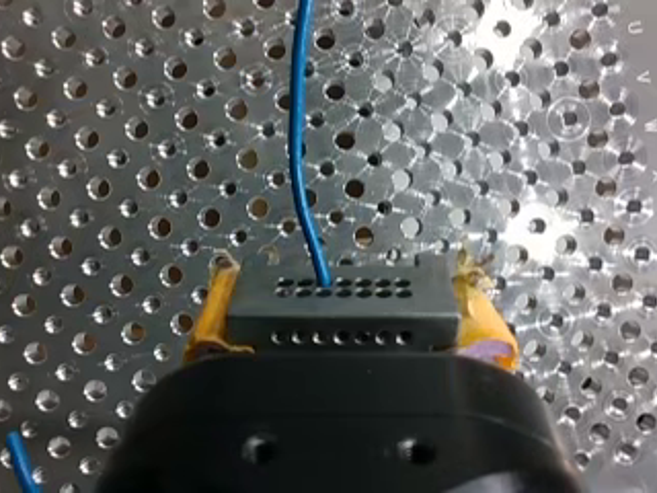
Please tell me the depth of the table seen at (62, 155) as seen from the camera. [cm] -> Approximately 25.1 centimetres.
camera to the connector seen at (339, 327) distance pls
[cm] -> That's 10.9 centimetres.
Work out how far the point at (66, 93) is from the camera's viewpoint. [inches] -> Its depth is about 9.8 inches.
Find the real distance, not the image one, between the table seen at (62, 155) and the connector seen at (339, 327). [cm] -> About 18.5 centimetres.
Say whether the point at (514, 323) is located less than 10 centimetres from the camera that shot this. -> no
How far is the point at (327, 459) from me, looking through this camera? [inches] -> 2.8 inches.
